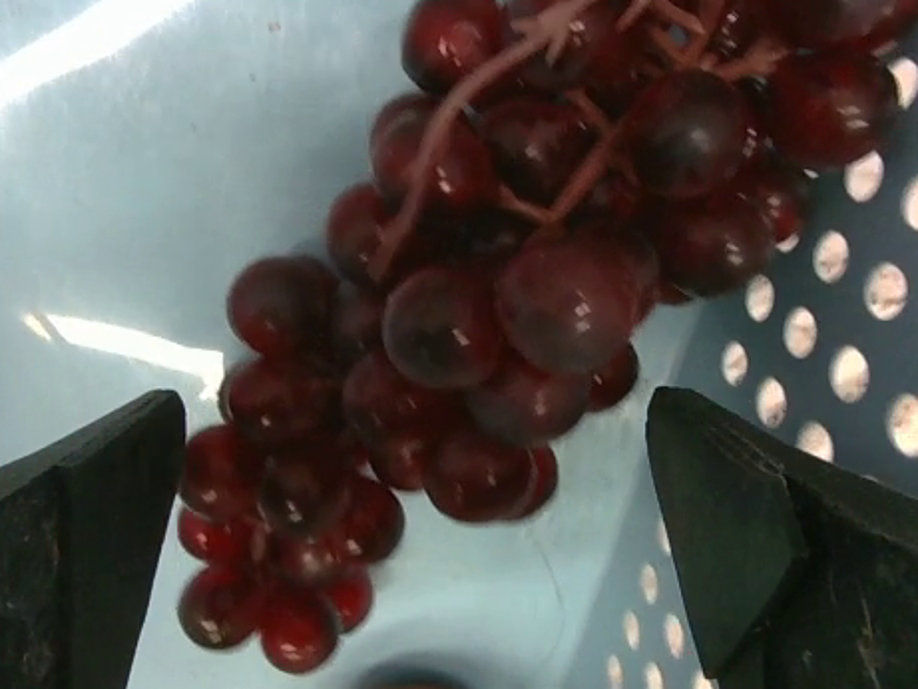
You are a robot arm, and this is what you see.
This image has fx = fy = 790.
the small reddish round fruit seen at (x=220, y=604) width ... 1.7 centimeters
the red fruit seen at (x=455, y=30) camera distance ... 12.5 centimeters
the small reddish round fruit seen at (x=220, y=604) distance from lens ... 15.9 centimeters
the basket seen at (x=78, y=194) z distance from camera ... 15.9 centimeters
